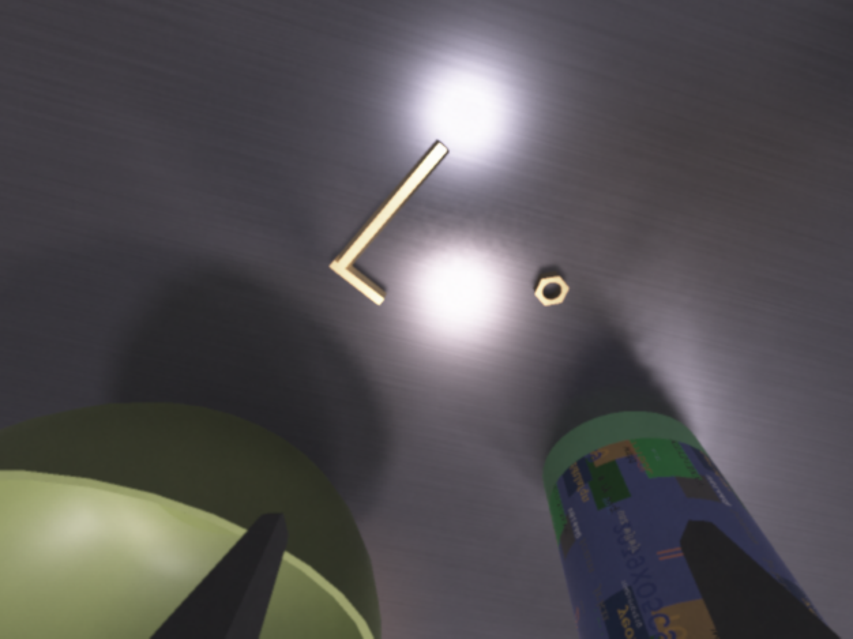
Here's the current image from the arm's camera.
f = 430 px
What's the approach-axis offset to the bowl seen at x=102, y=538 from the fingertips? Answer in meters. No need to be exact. Looks like 0.06 meters.
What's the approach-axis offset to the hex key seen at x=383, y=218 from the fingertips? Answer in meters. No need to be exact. Looks like 0.07 meters.
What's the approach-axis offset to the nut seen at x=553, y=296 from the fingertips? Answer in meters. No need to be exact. Looks like 0.07 meters.
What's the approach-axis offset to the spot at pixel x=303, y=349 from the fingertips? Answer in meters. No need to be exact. Looks like 0.07 meters.
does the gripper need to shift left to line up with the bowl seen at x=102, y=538 yep
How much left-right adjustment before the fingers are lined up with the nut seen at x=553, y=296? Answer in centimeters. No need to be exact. Close to 3 centimeters to the right.
